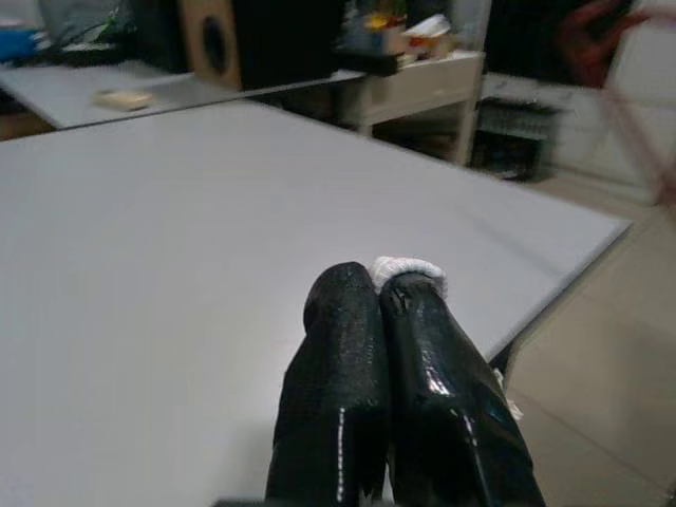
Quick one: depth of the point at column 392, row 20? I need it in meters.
about 1.152 meters
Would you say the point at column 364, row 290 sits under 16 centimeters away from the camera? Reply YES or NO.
YES
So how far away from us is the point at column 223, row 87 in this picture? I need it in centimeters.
about 93.1 centimeters
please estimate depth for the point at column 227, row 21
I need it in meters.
about 0.845 meters
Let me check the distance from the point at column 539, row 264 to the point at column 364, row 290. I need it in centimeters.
about 34.8 centimeters
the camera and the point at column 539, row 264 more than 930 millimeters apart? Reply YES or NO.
NO
